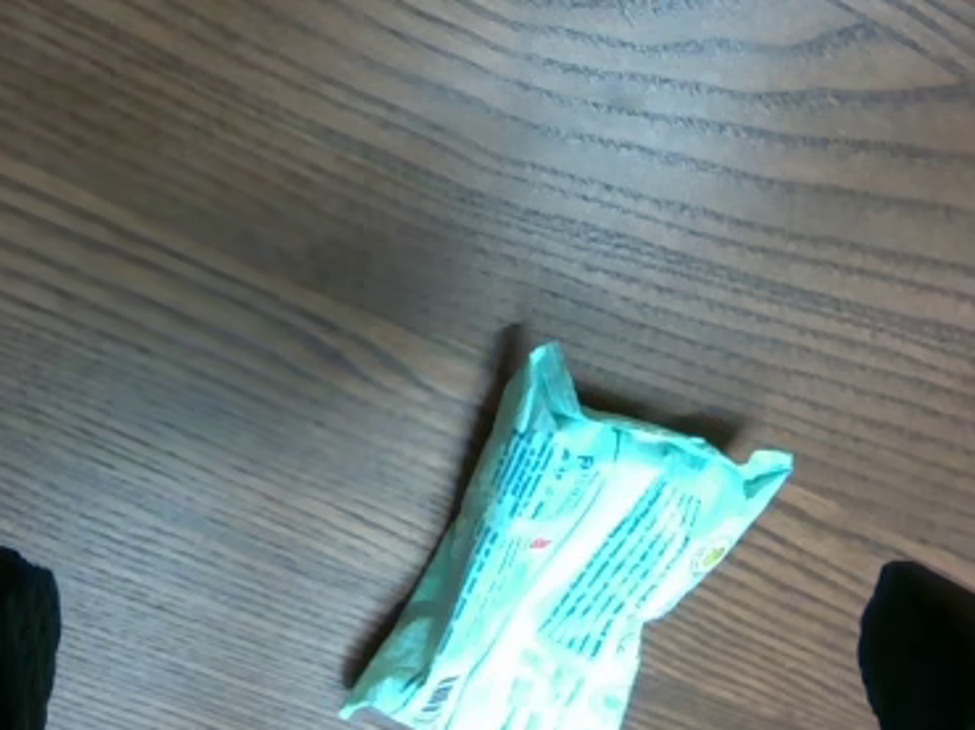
Question: Does the TCP fall short of the teal foil packet near (x=610, y=509) after 20 centimetres along its heading?
(1) Yes
(2) No
Answer: 2

Question: Left or right: which way must the jaws travel to line up with the teal foil packet near (x=610, y=509)?
(1) right
(2) left
Answer: 1

